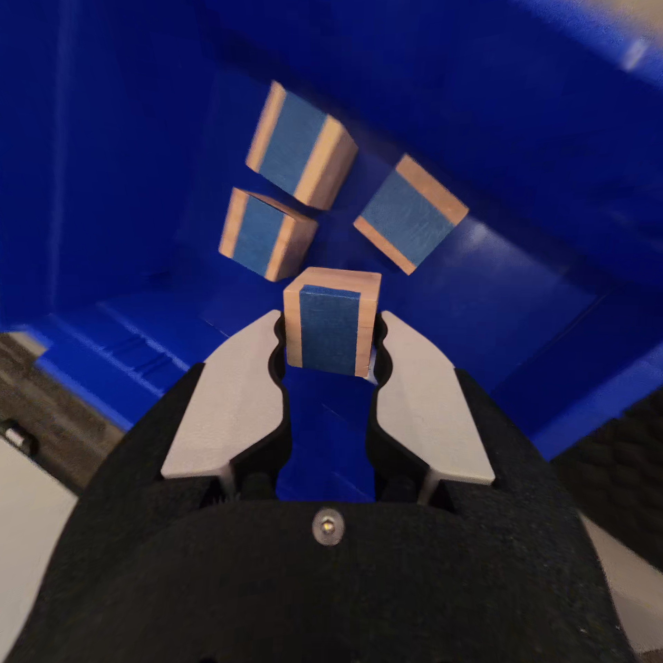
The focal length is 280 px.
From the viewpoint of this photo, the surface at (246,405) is 7.7 cm away.
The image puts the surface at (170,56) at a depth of 14.6 cm.
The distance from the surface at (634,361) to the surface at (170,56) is 26.9 cm.
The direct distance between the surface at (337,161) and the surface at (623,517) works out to 27.6 cm.
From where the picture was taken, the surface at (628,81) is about 6.1 cm away.
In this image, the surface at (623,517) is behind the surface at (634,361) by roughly 5.3 cm.
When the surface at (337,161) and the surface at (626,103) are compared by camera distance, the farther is the surface at (337,161).
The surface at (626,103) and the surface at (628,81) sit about 0.6 cm from each other.
